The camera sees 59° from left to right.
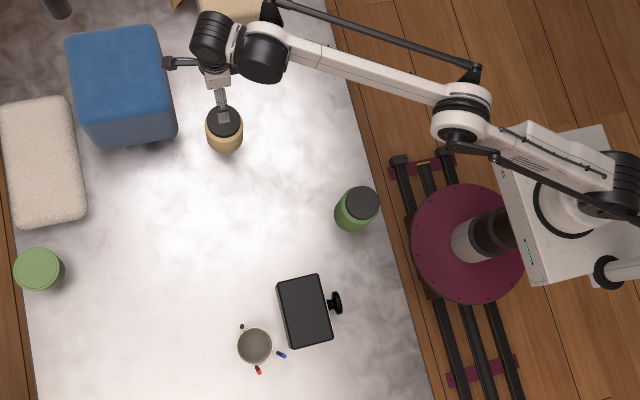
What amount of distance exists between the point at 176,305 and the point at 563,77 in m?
2.163

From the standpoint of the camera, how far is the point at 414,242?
7.090 ft

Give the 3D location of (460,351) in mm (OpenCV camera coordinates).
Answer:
(581, 626, 2353)

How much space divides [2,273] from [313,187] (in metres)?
1.379

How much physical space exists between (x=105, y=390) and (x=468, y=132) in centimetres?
104.3

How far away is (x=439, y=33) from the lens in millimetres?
2682

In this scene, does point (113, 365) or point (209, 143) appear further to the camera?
point (209, 143)

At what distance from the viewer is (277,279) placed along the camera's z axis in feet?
4.928

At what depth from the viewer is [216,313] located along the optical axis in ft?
4.794

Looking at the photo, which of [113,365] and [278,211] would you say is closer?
[113,365]

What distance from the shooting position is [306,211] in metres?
1.555

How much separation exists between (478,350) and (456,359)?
10.7 cm

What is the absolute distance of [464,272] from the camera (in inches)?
85.08

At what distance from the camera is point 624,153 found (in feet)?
4.188

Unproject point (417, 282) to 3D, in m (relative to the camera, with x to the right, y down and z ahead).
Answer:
(0.410, 0.347, 2.394)

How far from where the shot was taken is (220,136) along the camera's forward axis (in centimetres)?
144.5

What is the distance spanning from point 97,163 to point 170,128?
22.6 cm

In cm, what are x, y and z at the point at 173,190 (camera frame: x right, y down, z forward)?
(-39.1, -2.5, 151.8)

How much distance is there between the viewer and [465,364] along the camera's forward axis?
2343 millimetres

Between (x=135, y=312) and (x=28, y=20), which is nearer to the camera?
(x=135, y=312)

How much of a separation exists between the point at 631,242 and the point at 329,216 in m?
0.797

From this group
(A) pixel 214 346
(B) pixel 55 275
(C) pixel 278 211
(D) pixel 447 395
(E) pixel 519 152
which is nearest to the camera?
(E) pixel 519 152

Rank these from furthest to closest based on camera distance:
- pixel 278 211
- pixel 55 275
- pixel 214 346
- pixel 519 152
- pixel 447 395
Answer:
pixel 447 395
pixel 278 211
pixel 214 346
pixel 55 275
pixel 519 152
